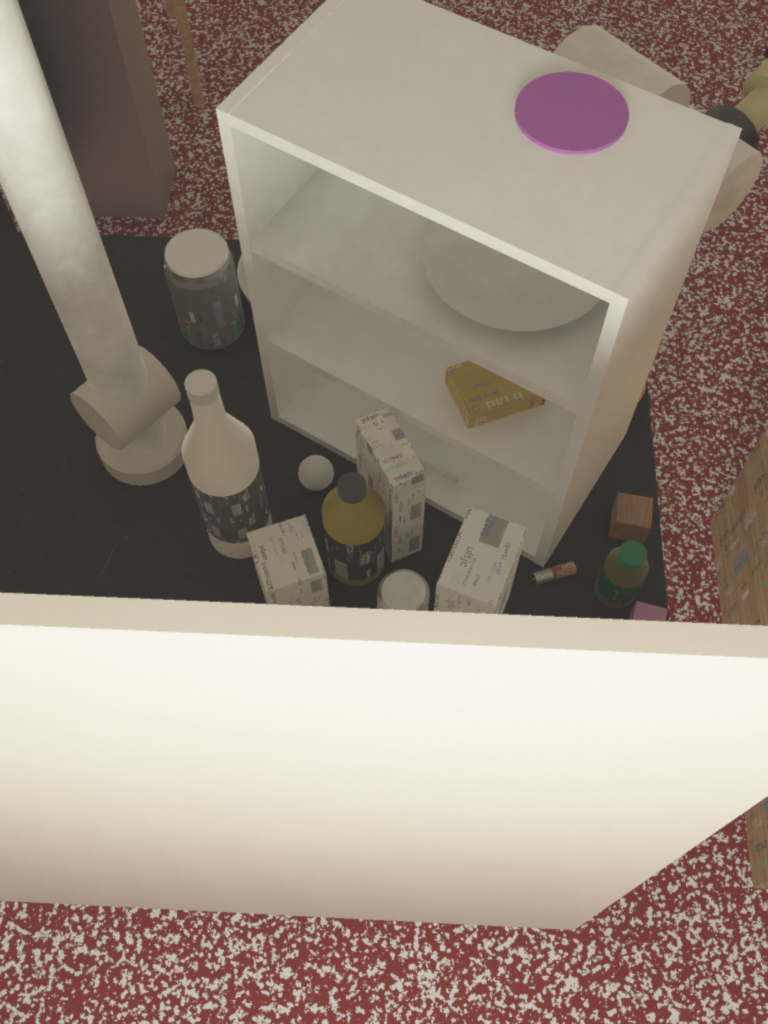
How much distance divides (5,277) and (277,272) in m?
0.519

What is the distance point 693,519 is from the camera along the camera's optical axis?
212.3 cm

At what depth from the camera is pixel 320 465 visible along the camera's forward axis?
1213mm

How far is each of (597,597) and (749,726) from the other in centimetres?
48.6

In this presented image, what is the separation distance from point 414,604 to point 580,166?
441 millimetres

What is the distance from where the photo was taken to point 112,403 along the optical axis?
112.8cm

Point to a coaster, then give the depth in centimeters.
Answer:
[571,113], 86.4 centimeters

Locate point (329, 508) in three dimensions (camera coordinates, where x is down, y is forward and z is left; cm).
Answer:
(-0.4, 107.8, 5.7)

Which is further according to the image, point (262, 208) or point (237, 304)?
point (237, 304)

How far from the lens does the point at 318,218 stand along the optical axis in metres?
1.022

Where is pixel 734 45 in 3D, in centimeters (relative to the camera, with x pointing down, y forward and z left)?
(-128.6, 282.0, -96.6)

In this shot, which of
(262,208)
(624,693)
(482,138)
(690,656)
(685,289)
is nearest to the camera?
(690,656)

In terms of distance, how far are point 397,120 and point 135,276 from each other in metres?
0.644

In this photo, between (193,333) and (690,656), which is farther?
(193,333)

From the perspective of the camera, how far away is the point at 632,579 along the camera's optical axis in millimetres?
1108

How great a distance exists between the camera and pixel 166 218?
252.3cm

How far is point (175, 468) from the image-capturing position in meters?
1.247

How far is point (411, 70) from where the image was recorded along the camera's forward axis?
89.6 centimetres
